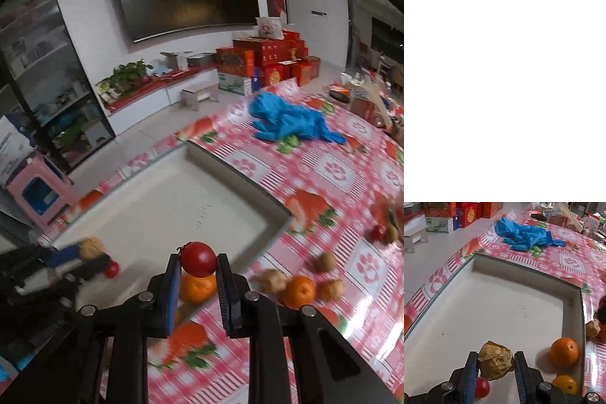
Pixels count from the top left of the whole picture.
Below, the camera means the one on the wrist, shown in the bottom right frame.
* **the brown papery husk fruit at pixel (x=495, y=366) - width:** 0.026 meters
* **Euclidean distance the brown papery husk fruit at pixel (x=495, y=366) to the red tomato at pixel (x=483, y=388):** 0.065 meters
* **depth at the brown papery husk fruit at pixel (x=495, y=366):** 0.102 meters
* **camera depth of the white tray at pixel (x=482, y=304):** 0.247 meters
